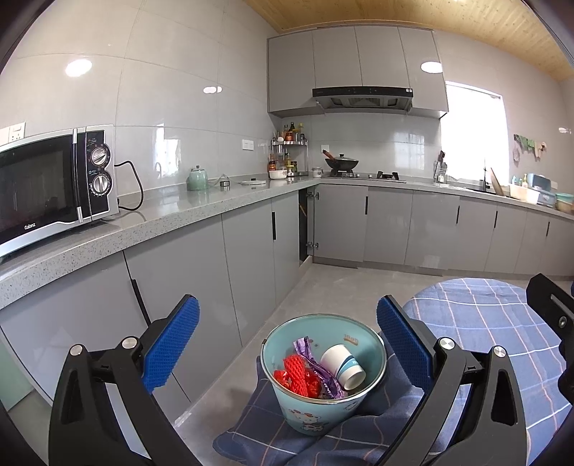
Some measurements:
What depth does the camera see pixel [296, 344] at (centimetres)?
That's 42.1 cm.

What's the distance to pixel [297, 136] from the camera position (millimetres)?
It's roughly 2164 mm from the lens.

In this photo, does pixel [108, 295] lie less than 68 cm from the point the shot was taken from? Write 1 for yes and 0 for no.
1

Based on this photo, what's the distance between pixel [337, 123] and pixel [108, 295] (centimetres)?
~237.0 cm

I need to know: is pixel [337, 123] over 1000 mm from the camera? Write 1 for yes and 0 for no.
1

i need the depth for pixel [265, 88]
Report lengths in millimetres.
Looks like 1883 mm.

